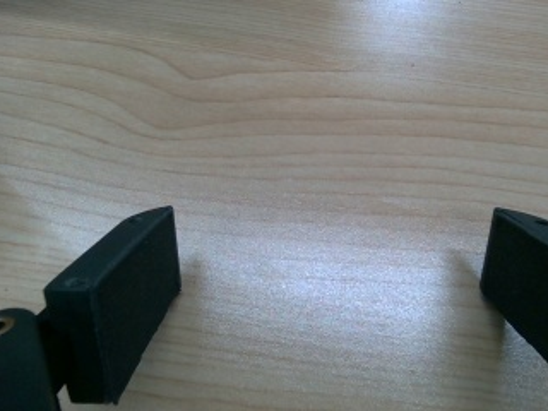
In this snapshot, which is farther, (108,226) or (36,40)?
(36,40)

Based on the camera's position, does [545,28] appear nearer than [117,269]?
No

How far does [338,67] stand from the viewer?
0.459 feet

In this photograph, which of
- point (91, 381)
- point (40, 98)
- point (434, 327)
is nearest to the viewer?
point (91, 381)

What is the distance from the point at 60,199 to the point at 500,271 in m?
0.124

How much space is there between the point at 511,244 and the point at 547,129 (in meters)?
0.072

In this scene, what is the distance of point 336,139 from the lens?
124mm

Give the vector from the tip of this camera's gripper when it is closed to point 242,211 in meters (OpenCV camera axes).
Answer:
(-0.025, -0.004, 0.002)

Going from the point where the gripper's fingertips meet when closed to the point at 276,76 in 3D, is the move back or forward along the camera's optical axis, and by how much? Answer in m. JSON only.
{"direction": "forward", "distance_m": 0.028}

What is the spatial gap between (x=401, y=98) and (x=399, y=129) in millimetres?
14

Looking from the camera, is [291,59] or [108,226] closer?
[108,226]

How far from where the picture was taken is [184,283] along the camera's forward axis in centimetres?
10.4

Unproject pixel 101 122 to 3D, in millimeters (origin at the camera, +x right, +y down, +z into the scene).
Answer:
(-60, -29, 133)

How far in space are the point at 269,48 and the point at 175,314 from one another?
104 mm

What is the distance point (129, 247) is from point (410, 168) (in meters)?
0.087

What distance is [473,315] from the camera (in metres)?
0.095

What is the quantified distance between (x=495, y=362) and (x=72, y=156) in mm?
139

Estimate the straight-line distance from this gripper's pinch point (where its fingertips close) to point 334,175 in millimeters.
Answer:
17

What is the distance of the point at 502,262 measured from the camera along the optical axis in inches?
3.09

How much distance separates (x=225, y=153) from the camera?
124 mm

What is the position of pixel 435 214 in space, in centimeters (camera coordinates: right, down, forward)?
(4.9, 0.3, 10.9)

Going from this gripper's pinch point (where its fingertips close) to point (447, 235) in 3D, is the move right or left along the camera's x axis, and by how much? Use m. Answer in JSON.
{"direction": "right", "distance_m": 0.035}

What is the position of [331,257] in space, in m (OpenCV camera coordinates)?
(0.016, 0.015, 0.105)

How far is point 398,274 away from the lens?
0.102 m

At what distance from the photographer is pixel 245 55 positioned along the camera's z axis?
14.5 cm

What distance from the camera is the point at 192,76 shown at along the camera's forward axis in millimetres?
141

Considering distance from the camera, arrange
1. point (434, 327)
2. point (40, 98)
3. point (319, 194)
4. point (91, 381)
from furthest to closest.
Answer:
point (40, 98) > point (319, 194) > point (434, 327) > point (91, 381)
